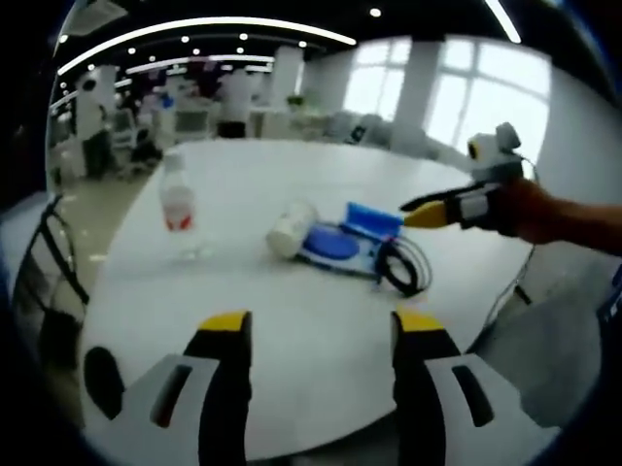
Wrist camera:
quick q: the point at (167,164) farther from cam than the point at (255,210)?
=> no
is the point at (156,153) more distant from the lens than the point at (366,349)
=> yes
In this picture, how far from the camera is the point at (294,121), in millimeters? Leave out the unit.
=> 2955
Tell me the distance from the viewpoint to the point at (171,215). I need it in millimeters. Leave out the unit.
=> 235
